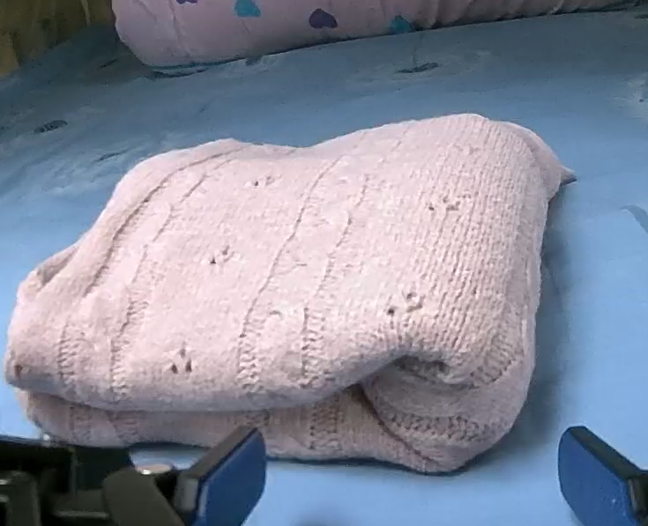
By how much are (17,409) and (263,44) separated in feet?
2.761

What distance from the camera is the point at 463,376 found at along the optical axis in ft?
0.522

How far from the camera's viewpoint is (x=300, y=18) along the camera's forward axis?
956 millimetres

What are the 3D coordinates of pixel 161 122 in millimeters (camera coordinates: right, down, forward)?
(-203, -173, 781)

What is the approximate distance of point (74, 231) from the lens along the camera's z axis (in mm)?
484

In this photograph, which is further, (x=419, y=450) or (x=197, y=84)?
(x=197, y=84)

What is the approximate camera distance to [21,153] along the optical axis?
2.804 feet

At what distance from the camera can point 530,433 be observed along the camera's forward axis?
0.615 ft

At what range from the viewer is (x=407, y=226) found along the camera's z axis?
196mm

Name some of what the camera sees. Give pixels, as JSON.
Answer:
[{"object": "pink cable-knit sweater", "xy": [306, 285]}]

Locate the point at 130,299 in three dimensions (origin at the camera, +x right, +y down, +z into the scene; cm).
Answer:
(-6.9, 1.2, 22.6)

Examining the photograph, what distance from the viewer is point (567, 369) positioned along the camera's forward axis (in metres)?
0.209

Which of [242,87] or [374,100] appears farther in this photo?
[242,87]

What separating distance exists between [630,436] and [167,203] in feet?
0.656

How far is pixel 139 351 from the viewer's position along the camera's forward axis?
20.8 cm

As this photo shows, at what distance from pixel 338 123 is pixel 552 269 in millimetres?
321

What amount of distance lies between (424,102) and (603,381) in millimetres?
409

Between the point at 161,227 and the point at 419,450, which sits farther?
the point at 161,227
